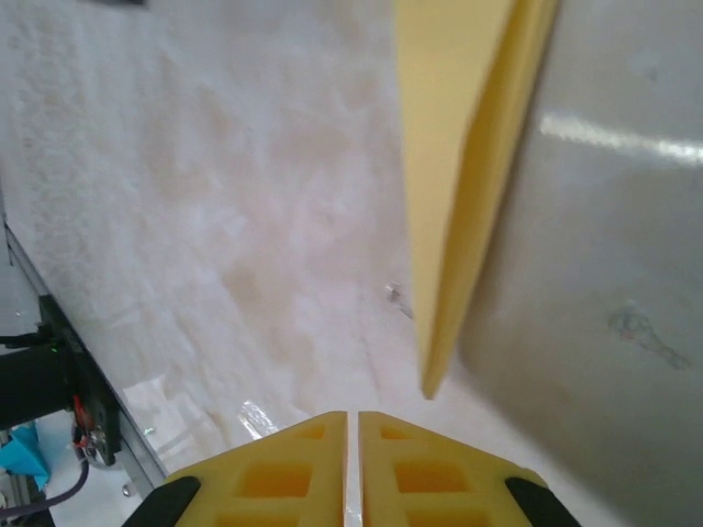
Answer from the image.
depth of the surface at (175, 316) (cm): 22
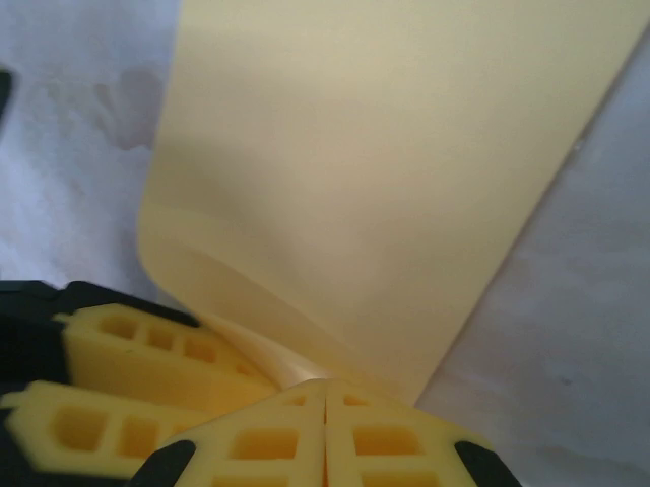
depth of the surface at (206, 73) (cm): 10
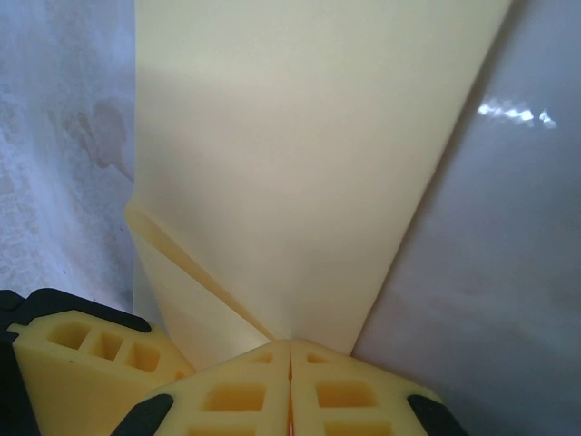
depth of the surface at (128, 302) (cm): 16
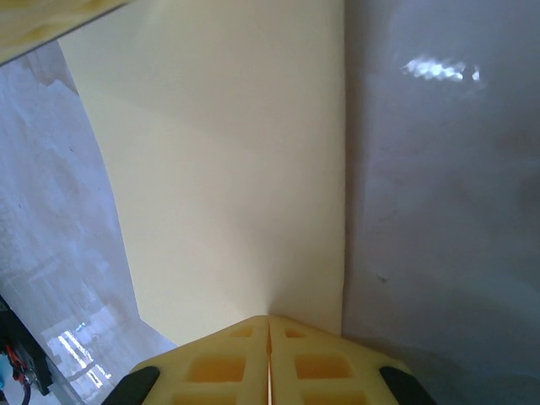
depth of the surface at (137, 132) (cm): 10
